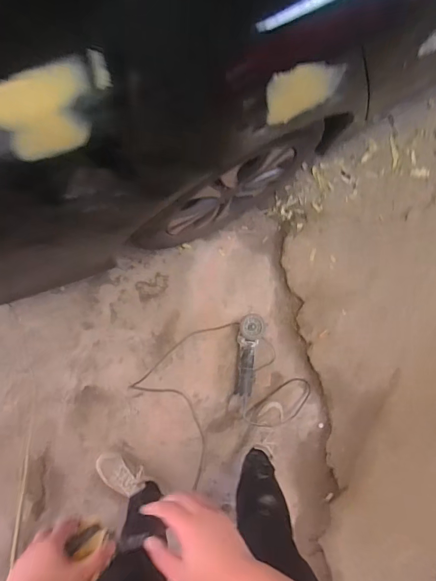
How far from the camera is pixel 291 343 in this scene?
4.694 feet

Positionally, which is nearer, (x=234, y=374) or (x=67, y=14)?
(x=67, y=14)

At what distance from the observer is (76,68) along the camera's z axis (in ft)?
1.430

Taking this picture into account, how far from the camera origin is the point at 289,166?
3.853 ft

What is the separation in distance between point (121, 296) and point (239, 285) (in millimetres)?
447

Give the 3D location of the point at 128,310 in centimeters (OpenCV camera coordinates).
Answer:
(-32.9, 7.4, 133.7)

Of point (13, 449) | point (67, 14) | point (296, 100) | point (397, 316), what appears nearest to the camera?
point (67, 14)

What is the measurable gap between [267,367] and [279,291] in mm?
297

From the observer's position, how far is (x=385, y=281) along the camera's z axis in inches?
57.38

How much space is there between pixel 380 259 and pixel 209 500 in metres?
1.126

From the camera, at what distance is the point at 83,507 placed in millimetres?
1257

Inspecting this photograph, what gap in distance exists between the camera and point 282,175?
4.048ft

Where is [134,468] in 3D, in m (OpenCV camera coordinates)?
(-0.283, 0.605, 1.244)

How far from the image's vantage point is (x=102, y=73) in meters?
0.452

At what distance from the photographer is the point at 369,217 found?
4.929 ft

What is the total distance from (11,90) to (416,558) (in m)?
1.804

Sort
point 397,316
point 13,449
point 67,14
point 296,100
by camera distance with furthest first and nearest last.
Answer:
1. point 397,316
2. point 13,449
3. point 296,100
4. point 67,14

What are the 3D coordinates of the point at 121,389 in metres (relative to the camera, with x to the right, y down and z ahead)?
(-0.347, 0.355, 1.314)

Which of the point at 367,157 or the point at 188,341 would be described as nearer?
the point at 188,341

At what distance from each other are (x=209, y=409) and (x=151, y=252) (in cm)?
63.1

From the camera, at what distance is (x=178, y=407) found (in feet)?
4.499

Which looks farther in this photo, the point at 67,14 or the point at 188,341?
the point at 188,341

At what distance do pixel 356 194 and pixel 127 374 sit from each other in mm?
1156
